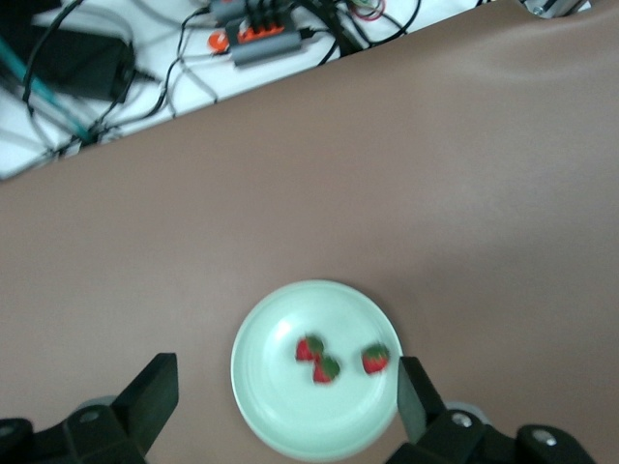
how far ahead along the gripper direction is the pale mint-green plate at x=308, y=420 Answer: Close to 261mm.
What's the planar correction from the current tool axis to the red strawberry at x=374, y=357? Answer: It's 81mm right and 99mm down in the gripper's frame.
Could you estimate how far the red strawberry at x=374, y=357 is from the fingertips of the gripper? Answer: 286mm in a straight line.
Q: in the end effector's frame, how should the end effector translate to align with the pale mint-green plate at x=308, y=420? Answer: 5mm right and 180mm down.
